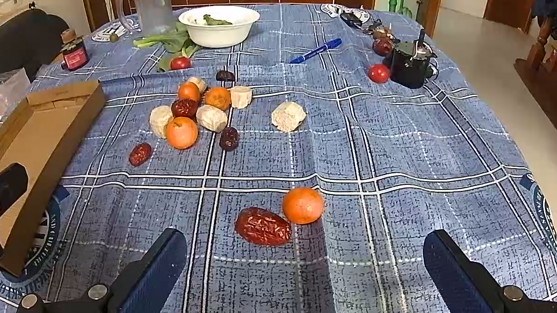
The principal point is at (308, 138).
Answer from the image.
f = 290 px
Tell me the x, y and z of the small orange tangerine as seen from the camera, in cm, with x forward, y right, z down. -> (22.1, -0.1, 4.5)
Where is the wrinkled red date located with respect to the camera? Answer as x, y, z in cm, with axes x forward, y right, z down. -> (21.3, -3.2, 6.1)
